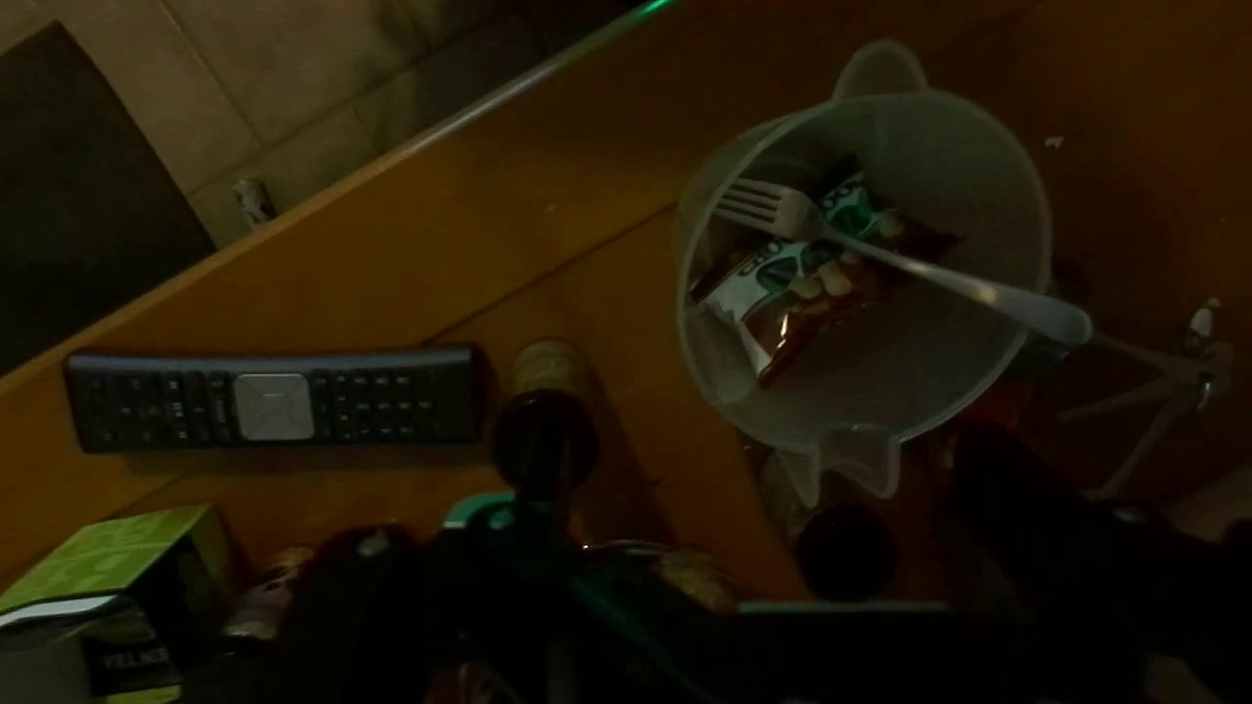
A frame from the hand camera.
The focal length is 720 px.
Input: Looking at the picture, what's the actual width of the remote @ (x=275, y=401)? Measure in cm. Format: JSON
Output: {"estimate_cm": 4.3}
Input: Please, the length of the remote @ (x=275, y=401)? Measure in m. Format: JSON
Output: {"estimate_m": 0.192}
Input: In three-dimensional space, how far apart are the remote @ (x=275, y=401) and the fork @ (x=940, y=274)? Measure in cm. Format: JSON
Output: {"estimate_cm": 30.6}
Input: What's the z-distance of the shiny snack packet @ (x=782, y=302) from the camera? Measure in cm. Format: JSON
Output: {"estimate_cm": 32.2}
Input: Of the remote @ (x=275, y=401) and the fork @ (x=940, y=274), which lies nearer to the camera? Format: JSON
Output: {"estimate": "fork"}
